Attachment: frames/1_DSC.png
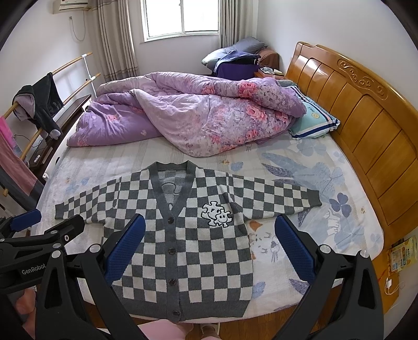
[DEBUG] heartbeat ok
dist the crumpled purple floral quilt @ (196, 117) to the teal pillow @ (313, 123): 77.4 cm
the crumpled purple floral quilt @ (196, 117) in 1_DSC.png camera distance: 85.9 cm
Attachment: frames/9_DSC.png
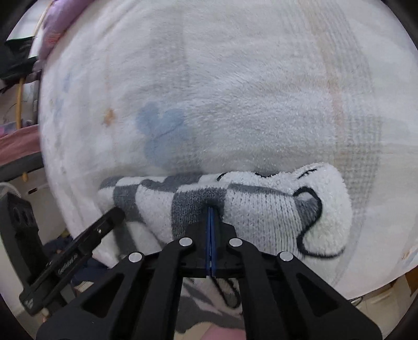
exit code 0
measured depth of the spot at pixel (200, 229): 9.8 cm
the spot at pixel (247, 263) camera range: 6.6 cm
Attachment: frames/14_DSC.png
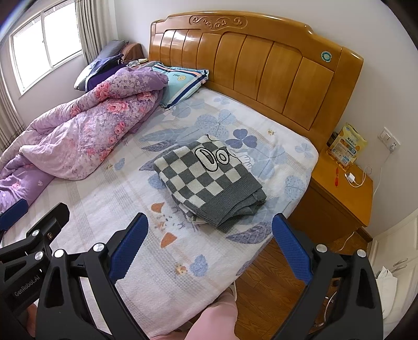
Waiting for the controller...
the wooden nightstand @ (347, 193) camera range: 58.8 cm
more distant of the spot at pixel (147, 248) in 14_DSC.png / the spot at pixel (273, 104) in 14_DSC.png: the spot at pixel (273, 104) in 14_DSC.png
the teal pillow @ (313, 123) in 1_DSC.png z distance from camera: 88.8 cm
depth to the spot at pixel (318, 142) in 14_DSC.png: 69.5 cm
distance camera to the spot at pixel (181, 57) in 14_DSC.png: 104.9 cm
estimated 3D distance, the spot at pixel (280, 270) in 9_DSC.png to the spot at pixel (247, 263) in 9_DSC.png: 1.8 cm
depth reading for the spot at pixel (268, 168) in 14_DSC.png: 67.2 cm
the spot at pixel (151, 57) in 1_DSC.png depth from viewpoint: 229.0 cm
